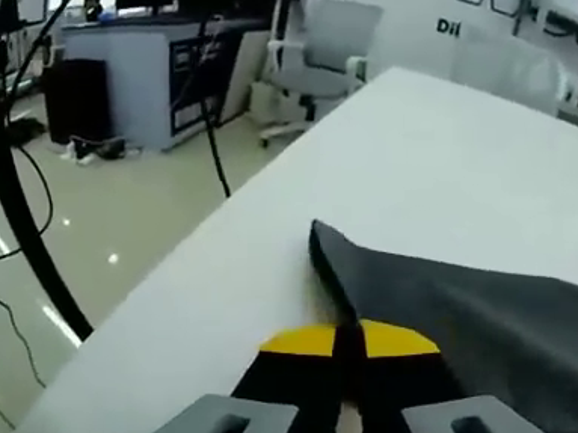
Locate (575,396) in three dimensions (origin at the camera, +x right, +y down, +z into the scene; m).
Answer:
(0.121, 0.090, 0.084)

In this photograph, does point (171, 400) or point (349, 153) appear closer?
point (171, 400)

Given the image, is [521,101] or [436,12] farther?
[436,12]

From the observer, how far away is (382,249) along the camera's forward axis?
179 millimetres

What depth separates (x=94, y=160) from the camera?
167.1 cm

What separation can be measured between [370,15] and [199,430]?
2.04 meters

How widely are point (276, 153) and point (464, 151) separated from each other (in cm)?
162.9

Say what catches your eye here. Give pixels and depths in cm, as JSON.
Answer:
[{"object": "grey office chair", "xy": [314, 46], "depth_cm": 183.1}]

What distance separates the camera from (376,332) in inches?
3.81

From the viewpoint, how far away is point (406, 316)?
0.447 ft

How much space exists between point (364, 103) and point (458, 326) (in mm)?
351

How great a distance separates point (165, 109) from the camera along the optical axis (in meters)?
1.57

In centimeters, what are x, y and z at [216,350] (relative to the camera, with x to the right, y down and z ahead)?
(-3.2, 5.6, 12.5)

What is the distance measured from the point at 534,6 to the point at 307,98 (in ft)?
5.44

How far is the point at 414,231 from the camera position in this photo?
194 millimetres

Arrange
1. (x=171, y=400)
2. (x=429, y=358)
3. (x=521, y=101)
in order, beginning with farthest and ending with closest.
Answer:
(x=521, y=101)
(x=171, y=400)
(x=429, y=358)

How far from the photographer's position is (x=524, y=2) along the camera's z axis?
1.39 metres

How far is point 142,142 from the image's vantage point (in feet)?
5.72
